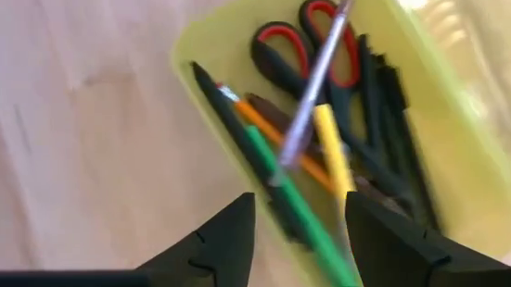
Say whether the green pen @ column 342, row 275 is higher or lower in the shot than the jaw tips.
Lower

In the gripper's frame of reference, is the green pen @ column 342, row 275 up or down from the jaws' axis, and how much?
Down by 82 millimeters

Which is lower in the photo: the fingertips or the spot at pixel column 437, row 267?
The spot at pixel column 437, row 267

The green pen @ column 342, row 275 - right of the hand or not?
Yes

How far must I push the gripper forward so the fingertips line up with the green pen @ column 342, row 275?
~58 millimeters

